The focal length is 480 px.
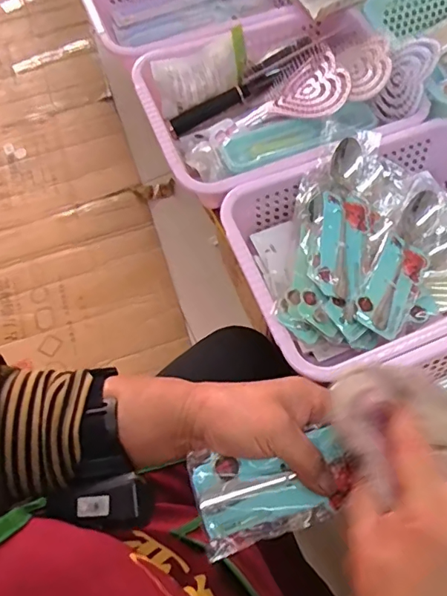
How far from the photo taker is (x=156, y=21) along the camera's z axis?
0.804 m

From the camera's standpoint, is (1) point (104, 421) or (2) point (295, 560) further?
(2) point (295, 560)

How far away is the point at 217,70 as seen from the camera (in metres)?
0.673

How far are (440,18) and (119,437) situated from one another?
811 mm

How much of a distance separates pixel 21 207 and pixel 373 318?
3.228ft

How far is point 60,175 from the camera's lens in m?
1.229

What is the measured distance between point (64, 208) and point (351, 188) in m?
0.830

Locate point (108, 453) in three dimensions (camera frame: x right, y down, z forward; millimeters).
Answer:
(-80, 109, 333)

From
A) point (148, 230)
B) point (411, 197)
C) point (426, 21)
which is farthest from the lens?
point (148, 230)

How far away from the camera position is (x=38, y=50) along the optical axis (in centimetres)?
145.6

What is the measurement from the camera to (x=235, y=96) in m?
0.684

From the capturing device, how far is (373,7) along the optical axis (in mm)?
715

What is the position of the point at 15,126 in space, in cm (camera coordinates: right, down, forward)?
(-55.3, -45.3, 127.9)

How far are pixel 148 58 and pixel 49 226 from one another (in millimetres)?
632

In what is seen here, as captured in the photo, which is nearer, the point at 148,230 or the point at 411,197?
the point at 411,197

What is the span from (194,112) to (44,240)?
61.5 centimetres

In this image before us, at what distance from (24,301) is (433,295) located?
34.52 inches

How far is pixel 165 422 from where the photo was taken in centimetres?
33.3

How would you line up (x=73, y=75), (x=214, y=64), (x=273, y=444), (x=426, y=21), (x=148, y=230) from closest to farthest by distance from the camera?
(x=273, y=444), (x=214, y=64), (x=426, y=21), (x=148, y=230), (x=73, y=75)

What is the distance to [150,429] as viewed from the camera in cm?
33.3

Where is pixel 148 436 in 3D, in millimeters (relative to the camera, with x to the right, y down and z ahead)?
(-52, 96, 334)

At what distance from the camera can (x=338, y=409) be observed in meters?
0.313
